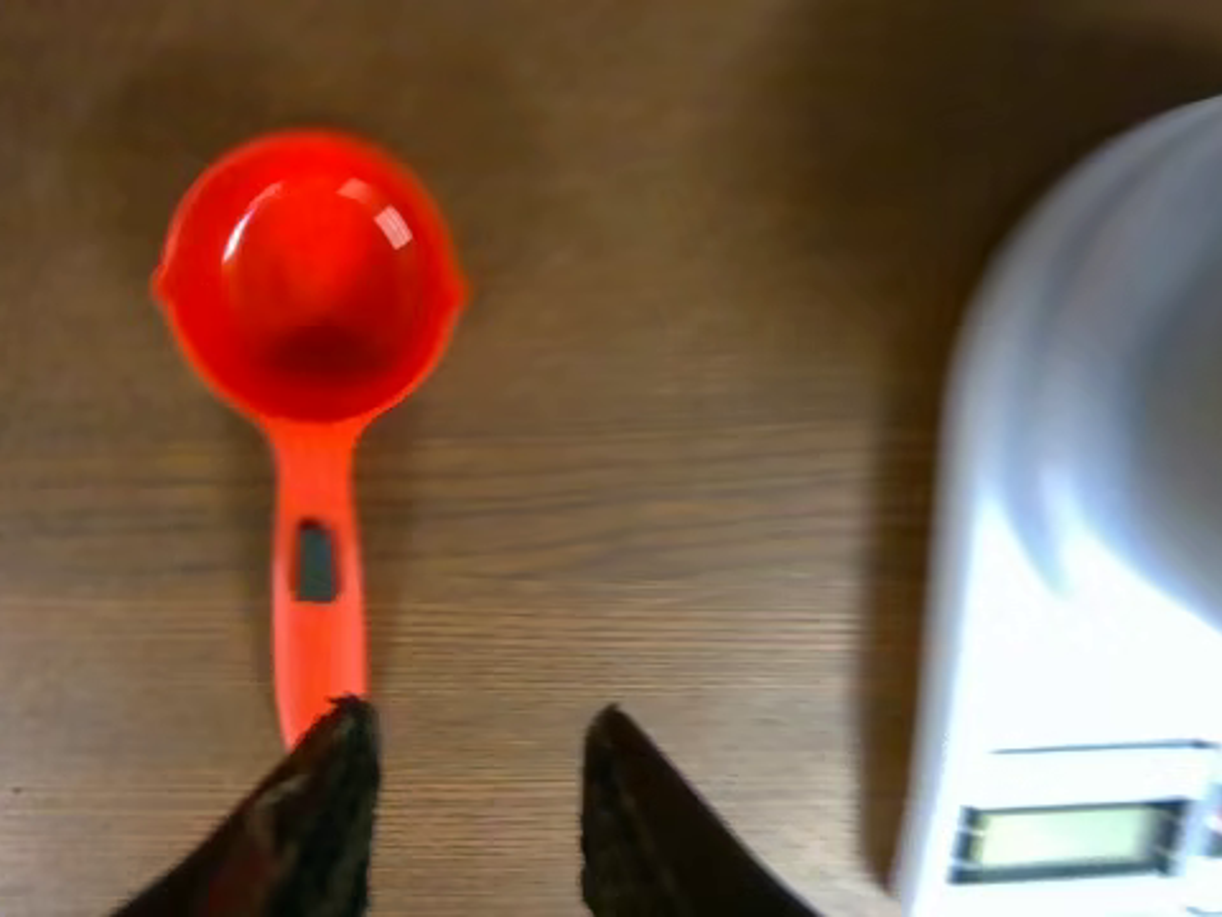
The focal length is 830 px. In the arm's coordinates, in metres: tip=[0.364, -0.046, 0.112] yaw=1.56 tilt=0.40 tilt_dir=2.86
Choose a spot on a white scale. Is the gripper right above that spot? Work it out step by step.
White scale: pixel (1113, 739)
Spot straight below the gripper: (438, 561)
Offset right in the picture ≈ 0.172 m
Offset up in the picture ≈ -0.044 m
Picture right, in the arm's axes = (cos(yaw), sin(yaw)) = (cos(1.56), sin(1.56)) = (0.011, 1.000)
Picture up, in the arm's axes = (-sin(yaw), cos(yaw)) = (-1.000, 0.011)
Move = offset right × picture right + offset up × picture up = 0.172 × (0.011, 1.000) + (-0.044) × (-1.000, 0.011) = (0.046, 0.172) m
New position = tip + move = (0.364, -0.046) + (0.046, 0.172) = (0.410, 0.126) m
Distance to move = √(0.046² + 0.172²) = 0.178 m
Lined up (within 0.02 m)? 0.178 ≥ 0.02, so no
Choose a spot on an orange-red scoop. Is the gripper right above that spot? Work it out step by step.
Orange-red scoop: pixel (309, 289)
Spot straight below the gripper: (438, 561)
Offset right in the picture ≈ -0.031 m
Offset up in the picture ≈ 0.066 m
Picture right, in the arm's axes = (cos(yaw), sin(yaw)) = (cos(1.56), sin(1.56)) = (0.011, 1.000)
Picture up, in the arm's axes = (-sin(yaw), cos(yaw)) = (-1.000, 0.011)
Move = offset right × picture right + offset up × picture up = -0.031 × (0.011, 1.000) + 0.066 × (-1.000, 0.011) = (-0.066, -0.030) m
New position = tip + move = (0.364, -0.046) + (-0.066, -0.030) = (0.298, -0.076) m
Distance to move = √((-0.066)² + (-0.030)²) = 0.072 m
Lined up (within 0.02 m)? 0.072 ≥ 0.02, so no
